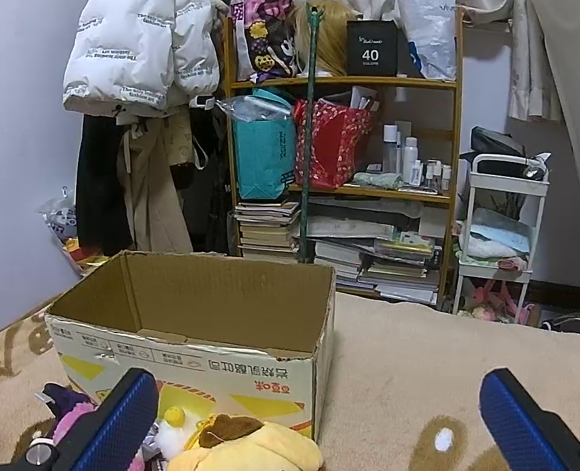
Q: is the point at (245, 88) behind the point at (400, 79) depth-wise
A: yes
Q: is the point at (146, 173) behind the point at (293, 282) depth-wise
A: yes
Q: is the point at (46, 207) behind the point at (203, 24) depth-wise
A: yes
